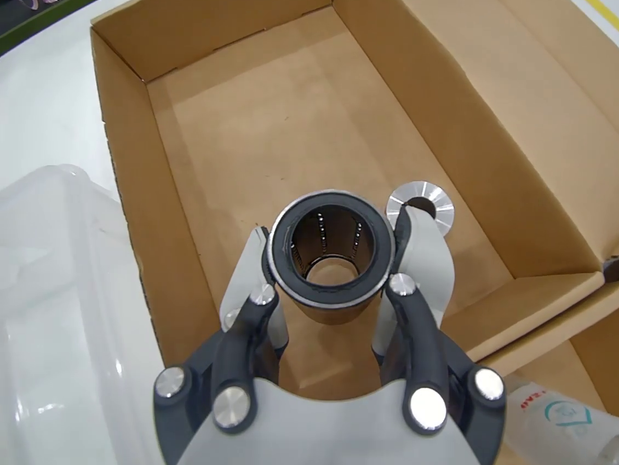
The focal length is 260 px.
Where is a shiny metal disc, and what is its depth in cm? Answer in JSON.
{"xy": [438, 206], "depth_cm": 14.8}
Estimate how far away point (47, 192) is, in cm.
12.0
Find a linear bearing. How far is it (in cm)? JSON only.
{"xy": [331, 293], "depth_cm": 10.0}
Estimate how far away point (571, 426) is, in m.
0.10
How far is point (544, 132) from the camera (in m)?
0.15
